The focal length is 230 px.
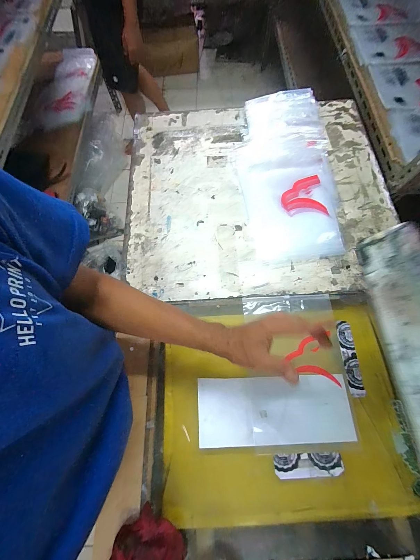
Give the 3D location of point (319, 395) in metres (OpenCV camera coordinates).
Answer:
(0.217, 0.230, 0.453)

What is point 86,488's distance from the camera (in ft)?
0.739

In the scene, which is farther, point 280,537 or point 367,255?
point 280,537

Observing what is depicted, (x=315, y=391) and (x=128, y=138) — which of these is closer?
(x=315, y=391)

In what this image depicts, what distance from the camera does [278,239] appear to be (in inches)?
22.79

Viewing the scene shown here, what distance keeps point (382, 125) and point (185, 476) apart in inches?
39.25

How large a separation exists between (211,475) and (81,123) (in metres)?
1.755

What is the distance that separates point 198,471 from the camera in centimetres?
46.0

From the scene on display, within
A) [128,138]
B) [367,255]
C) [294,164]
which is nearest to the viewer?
[367,255]

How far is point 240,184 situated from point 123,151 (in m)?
1.390

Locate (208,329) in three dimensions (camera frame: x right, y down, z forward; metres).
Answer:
(-0.002, 0.074, 0.338)

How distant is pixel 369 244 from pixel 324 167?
0.561m

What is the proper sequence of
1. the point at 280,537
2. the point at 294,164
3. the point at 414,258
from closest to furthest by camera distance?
the point at 414,258, the point at 280,537, the point at 294,164

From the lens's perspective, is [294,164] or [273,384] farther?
[294,164]

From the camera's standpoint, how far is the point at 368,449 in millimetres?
461

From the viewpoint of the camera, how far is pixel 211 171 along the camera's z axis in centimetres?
66.0

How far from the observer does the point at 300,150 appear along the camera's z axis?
2.048ft

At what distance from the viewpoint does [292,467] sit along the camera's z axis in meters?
0.414

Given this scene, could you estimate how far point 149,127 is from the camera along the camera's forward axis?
0.720 m

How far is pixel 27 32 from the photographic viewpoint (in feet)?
3.408

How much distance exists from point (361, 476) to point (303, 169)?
0.704m

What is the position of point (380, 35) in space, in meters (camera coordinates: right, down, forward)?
(0.548, -0.786, 0.733)

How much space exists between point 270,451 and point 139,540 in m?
0.255
